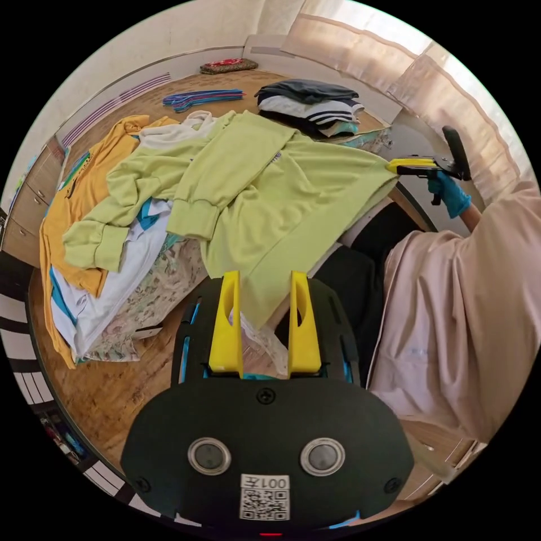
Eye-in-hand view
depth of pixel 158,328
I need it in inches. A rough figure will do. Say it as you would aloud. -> Twenty-nine inches
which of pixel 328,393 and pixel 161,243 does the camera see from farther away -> Pixel 161,243
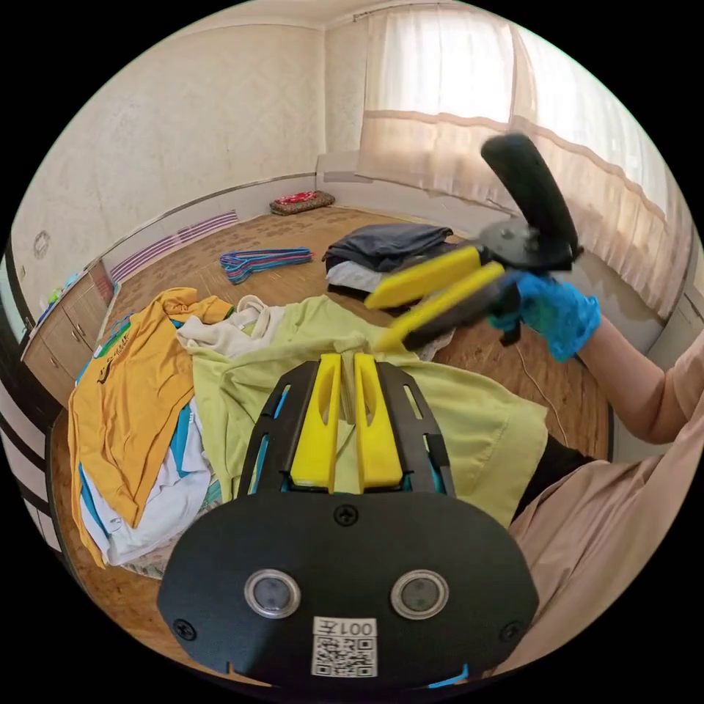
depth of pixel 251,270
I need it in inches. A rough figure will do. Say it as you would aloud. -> Thirty-two inches
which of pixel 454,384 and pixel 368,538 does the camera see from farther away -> Pixel 454,384
